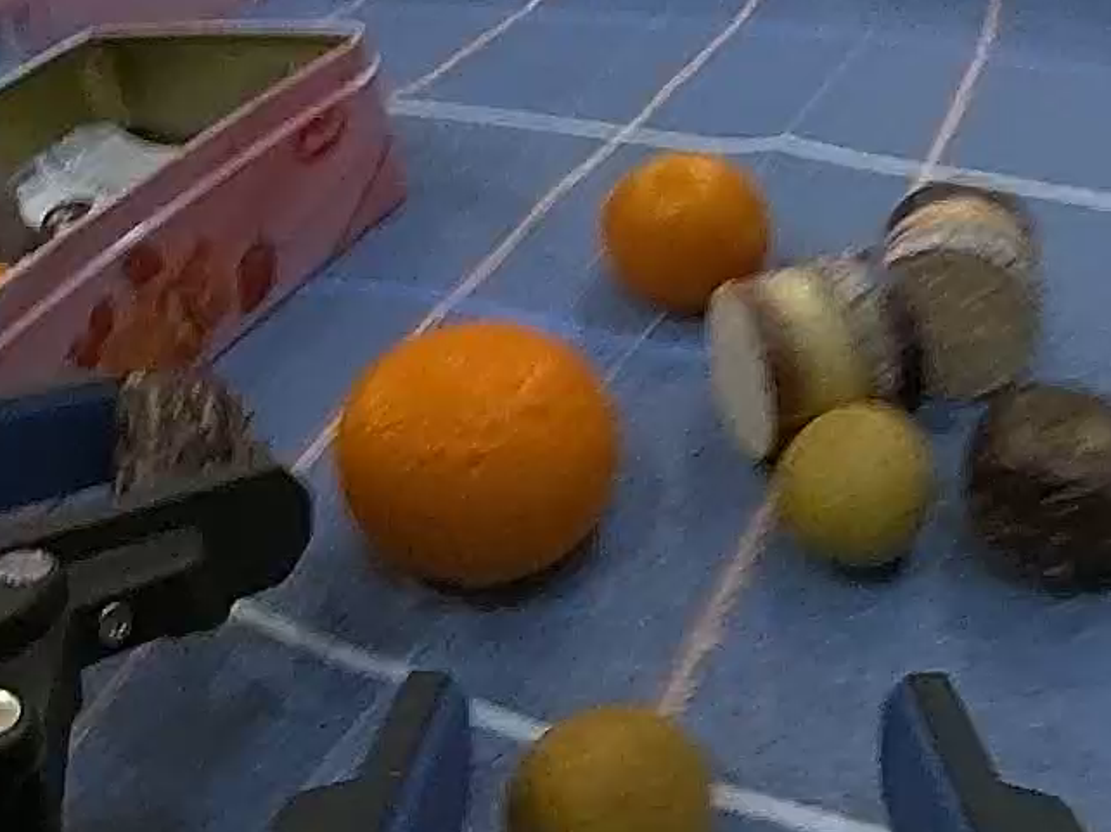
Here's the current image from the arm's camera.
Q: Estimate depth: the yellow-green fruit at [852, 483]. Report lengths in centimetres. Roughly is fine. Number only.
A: 16
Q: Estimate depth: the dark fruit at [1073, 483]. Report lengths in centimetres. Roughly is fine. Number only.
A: 15
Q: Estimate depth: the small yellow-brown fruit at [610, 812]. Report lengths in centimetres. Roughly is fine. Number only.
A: 12
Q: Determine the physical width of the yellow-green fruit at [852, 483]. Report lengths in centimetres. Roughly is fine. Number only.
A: 3
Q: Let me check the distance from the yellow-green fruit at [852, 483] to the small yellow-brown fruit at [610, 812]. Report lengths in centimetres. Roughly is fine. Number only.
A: 7
